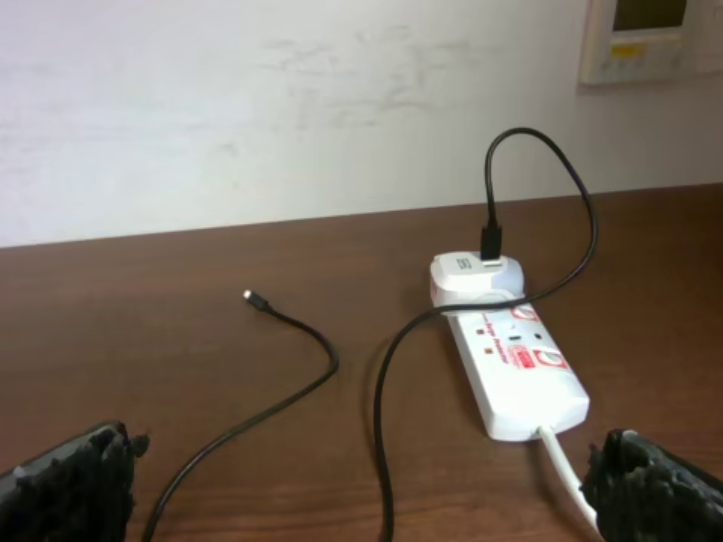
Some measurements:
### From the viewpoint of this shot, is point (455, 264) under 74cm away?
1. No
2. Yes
2

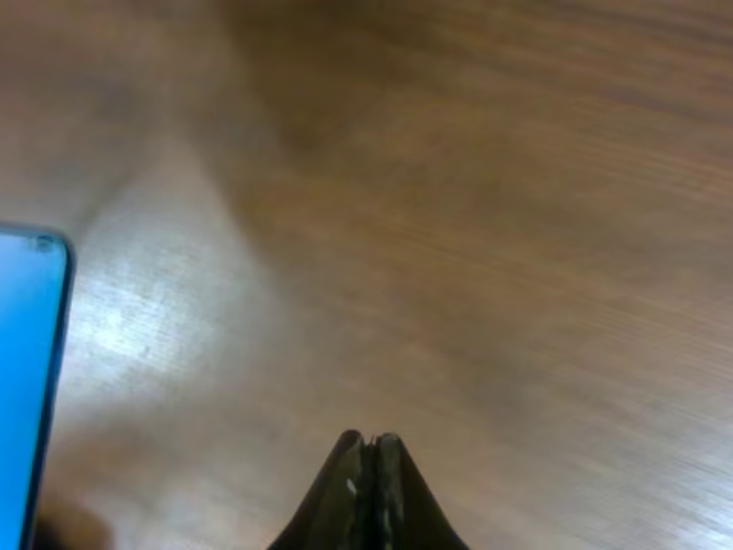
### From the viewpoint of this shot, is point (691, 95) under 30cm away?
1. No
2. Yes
2

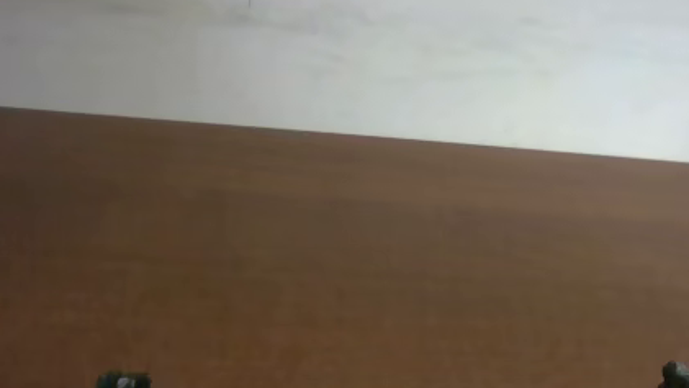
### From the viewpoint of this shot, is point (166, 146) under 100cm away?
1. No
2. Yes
2

